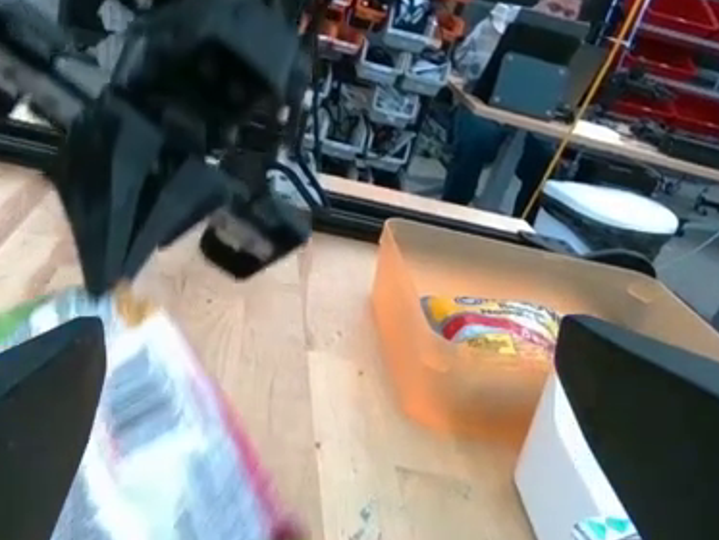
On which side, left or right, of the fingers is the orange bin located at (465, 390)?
I'm going with right.
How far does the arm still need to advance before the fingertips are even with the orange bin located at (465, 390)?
Still 22.7 centimetres.
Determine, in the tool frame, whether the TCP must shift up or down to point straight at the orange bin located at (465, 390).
Shift down.
